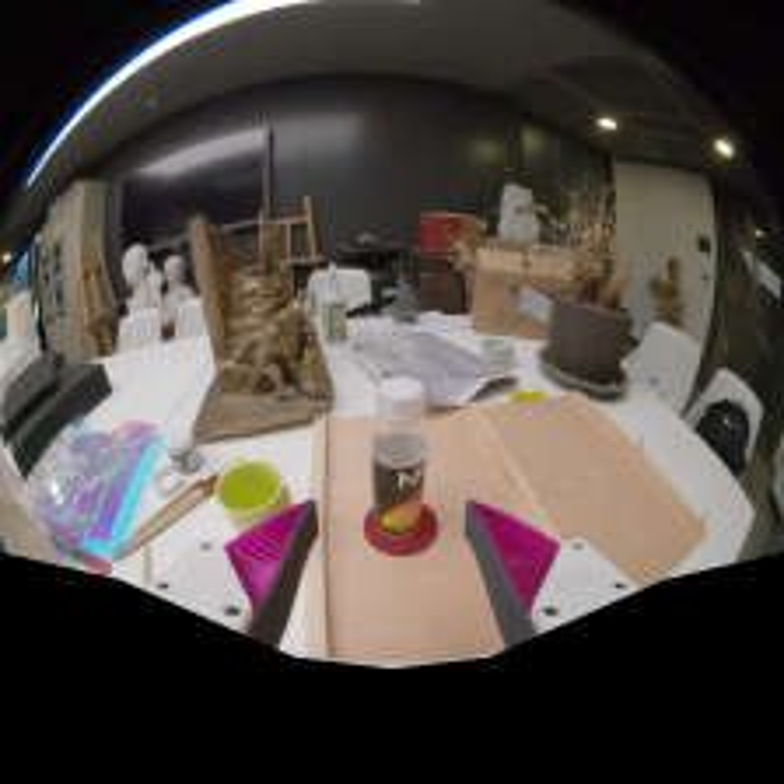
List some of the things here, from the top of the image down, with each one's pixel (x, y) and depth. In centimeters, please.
- cardboard box: [502, 271]; 84.2 cm
- white chair: [355, 285]; 170.6 cm
- white plaster bust: [176, 295]; 184.5 cm
- plastic bottle: [334, 302]; 78.8 cm
- plastic bottle: [407, 306]; 98.6 cm
- white chair: [190, 316]; 129.1 cm
- potted dried plant: [589, 334]; 56.1 cm
- newspaper: [390, 351]; 77.9 cm
- brown carved sculpture: [271, 358]; 53.2 cm
- plastic bottle: [397, 453]; 26.2 cm
- wooden board: [558, 467]; 42.1 cm
- yellow-green cup: [250, 495]; 32.2 cm
- red round coaster: [418, 544]; 32.0 cm

